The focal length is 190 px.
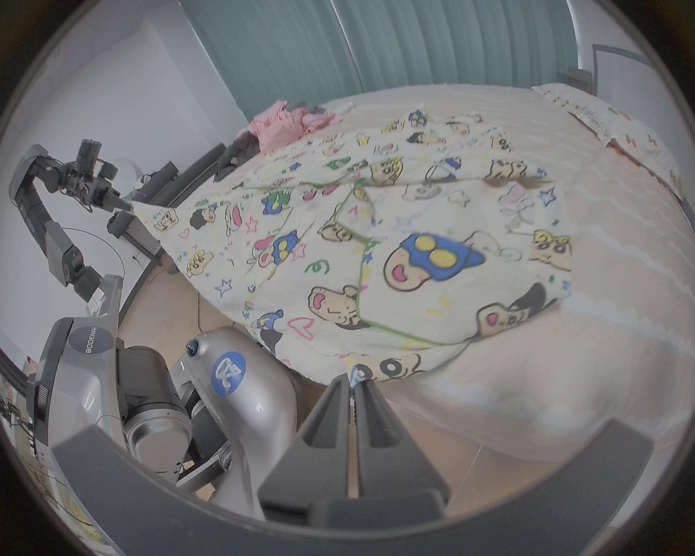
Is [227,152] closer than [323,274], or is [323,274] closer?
[323,274]

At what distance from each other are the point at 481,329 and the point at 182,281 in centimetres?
168.5

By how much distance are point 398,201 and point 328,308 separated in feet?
0.40

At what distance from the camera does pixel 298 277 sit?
0.15 m

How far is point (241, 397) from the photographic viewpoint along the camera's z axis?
28.4 centimetres

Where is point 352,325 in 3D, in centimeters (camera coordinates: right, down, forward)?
(0.3, 3.1, 11.8)

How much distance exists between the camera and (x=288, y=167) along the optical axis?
33.1cm

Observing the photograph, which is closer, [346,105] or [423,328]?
[423,328]

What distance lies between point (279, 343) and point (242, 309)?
0.221ft

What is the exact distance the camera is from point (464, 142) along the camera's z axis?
0.634 feet

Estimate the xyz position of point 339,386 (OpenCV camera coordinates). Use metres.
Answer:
(-0.003, 0.046, 0.072)

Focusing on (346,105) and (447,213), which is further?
(346,105)

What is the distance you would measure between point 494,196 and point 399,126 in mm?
244

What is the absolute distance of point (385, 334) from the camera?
103 mm

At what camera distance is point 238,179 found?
459 mm

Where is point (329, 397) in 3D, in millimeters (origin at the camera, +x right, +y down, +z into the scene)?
(-7, 46, 64)

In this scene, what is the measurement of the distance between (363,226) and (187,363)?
534mm

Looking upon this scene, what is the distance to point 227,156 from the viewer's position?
546 millimetres

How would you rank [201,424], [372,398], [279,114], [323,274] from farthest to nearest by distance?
[279,114]
[201,424]
[323,274]
[372,398]

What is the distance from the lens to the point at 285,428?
0.858 feet

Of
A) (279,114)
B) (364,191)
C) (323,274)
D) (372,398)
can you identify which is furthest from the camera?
(279,114)

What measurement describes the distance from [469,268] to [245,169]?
2.213ft

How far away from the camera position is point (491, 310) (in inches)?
3.32
